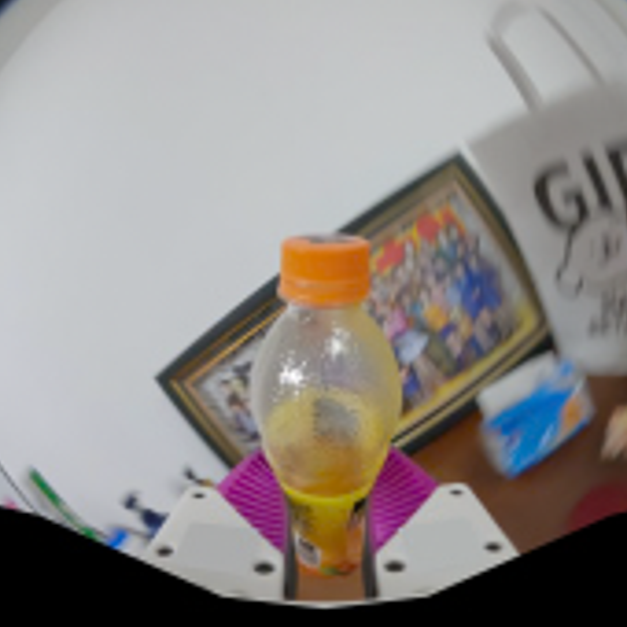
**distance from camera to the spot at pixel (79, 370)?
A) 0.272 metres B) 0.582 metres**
B)

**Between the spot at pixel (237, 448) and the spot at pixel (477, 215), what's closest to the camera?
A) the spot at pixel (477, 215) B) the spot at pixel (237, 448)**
A)

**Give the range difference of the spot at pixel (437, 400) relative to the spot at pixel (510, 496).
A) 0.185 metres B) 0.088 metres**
A)

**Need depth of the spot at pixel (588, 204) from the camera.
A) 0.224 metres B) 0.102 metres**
A)

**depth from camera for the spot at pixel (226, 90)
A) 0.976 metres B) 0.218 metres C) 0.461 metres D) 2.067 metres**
C)

